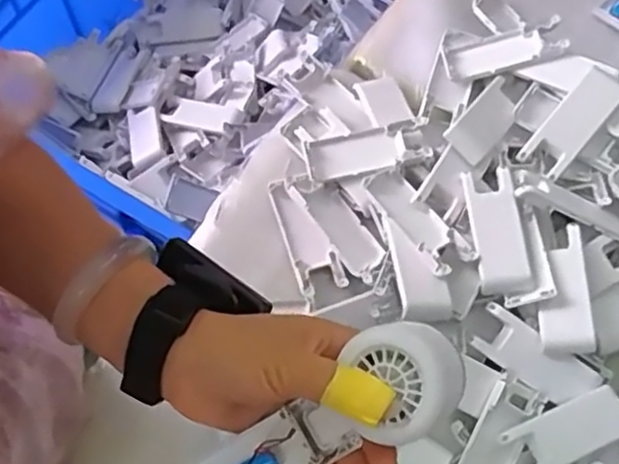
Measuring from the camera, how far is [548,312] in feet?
1.708

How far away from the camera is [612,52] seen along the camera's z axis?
26.19 inches

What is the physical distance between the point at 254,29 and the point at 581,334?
21.28 inches

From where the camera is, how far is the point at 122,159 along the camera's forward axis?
783mm

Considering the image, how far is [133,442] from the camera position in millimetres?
521

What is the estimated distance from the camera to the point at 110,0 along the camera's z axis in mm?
861

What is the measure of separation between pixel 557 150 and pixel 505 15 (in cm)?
16.7

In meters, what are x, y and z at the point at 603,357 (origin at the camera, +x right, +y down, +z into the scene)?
(0.232, 0.099, 0.539)

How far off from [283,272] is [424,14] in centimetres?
28.3

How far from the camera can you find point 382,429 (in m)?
0.329

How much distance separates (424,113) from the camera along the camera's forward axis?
0.603m

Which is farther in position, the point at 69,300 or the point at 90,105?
the point at 90,105

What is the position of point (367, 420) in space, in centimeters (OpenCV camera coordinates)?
(2.8, 8.9, 32.0)

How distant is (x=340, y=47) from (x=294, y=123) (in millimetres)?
305

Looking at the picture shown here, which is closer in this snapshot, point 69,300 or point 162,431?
point 69,300

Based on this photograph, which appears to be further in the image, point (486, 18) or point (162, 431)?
point (486, 18)

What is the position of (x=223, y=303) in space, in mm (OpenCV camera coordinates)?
(-47, 39, 371)

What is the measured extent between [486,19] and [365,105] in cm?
14.7

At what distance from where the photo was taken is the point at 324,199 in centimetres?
58.2

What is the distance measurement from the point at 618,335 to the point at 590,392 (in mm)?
59

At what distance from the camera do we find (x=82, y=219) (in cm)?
38.4

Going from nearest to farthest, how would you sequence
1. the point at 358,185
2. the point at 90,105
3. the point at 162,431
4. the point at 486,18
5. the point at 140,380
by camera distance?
1. the point at 140,380
2. the point at 162,431
3. the point at 358,185
4. the point at 486,18
5. the point at 90,105

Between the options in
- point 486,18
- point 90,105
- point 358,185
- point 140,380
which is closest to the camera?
point 140,380
